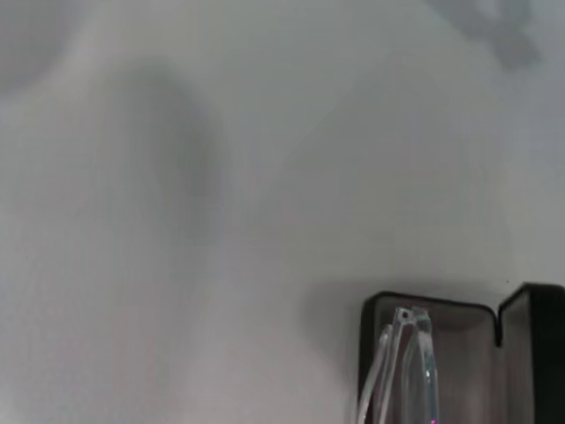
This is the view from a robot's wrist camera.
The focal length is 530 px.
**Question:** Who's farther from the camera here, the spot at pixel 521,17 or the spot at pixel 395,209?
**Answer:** the spot at pixel 521,17

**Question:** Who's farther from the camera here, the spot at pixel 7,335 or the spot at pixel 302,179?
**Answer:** the spot at pixel 302,179

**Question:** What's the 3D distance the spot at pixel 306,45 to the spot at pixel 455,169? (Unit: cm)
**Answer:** 11.1 cm

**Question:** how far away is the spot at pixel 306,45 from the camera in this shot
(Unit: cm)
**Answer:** 30.8 cm

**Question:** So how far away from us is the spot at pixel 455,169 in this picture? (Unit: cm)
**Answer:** 30.6 cm

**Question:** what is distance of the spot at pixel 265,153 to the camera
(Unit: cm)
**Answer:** 28.6 cm

